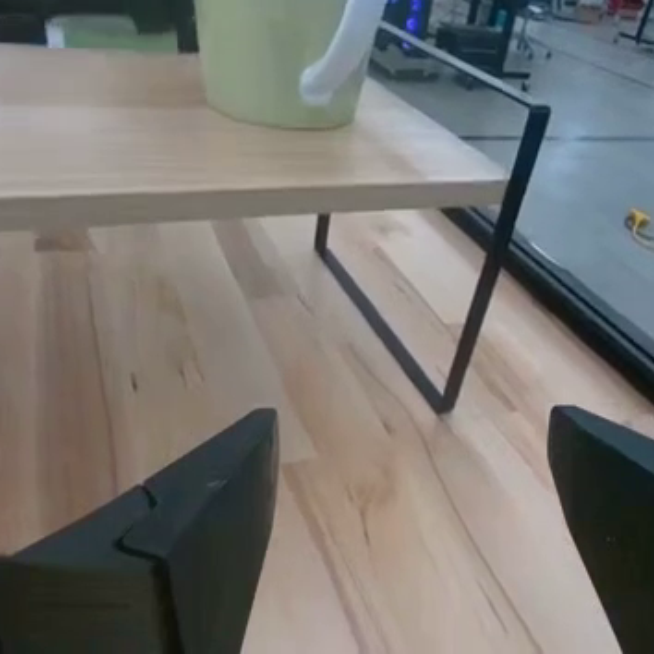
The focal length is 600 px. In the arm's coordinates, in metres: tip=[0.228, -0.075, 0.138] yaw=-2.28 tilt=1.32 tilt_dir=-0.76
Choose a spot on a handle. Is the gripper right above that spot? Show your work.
Handle: at (331, 69)
Where the gripper would land: below the image
Error right in the image ≈ -0.024 m
Error up in the image ≈ 0.183 m
Image right, in the arm's axes = (cos(yaw), sin(yaw)) = (cos(-2.28), sin(-2.28)) = (-0.651, -0.759)
Image up, in the arm's axes = (-sin(yaw), cos(yaw)) = (0.759, -0.651)
Move = error right × image right + error up × image up = -0.024 × (-0.651, -0.759) + 0.183 × (0.759, -0.651) = (0.155, -0.101) m
Goal = tip + move = (0.228, -0.075) + (0.155, -0.101) = (0.383, -0.176) m
Length of the move = √(0.155² + (-0.101)²) = 0.185 m
Lined up (within 0.02 m)? 0.185 ≥ 0.02, so no
